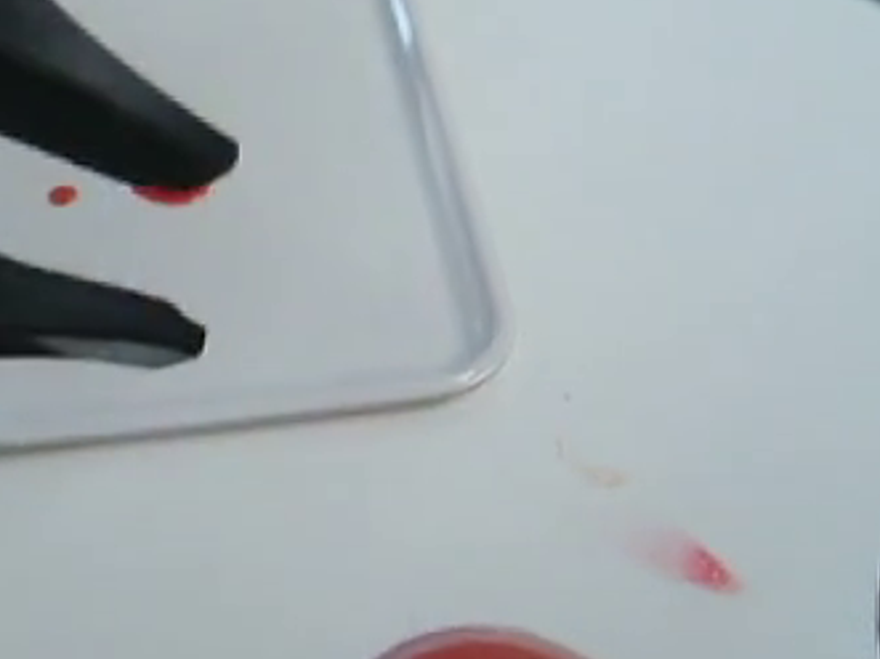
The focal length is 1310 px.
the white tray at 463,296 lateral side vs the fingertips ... right
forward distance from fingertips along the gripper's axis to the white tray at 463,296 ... 35 centimetres
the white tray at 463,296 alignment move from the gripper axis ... 5 centimetres to the right and 12 centimetres down
